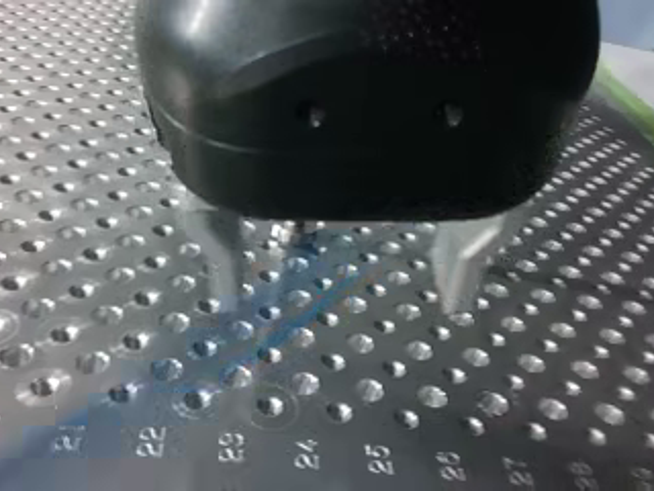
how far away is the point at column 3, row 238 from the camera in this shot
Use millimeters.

204 mm, roughly.

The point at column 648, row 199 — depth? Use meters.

Close to 0.359 m.

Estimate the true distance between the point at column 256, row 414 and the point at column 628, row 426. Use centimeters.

Close to 11.9 cm.

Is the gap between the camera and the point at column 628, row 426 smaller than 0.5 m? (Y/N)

Y

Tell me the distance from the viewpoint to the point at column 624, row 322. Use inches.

Estimated at 9.9 in.

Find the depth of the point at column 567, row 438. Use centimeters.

It's about 18.9 cm away.

